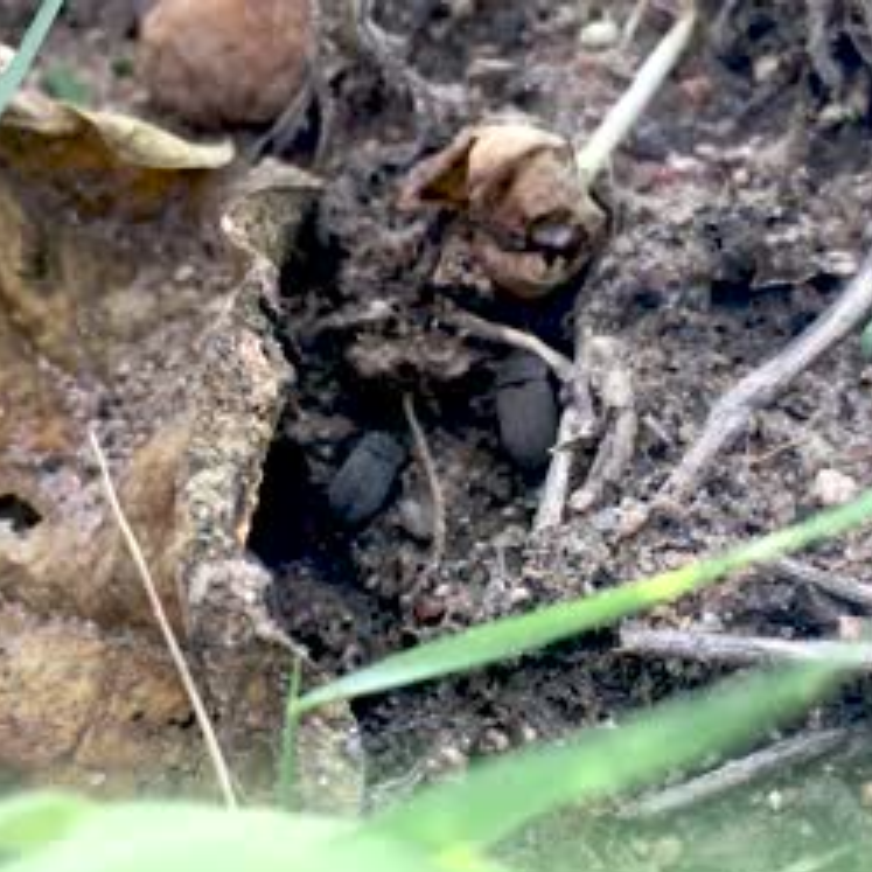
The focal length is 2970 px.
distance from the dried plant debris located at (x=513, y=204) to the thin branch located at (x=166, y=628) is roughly 0.04 m
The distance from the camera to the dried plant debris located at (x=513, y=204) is 0.23 m.
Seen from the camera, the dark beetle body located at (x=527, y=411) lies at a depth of 0.22 m.
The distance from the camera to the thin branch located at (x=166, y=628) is 0.21 m.
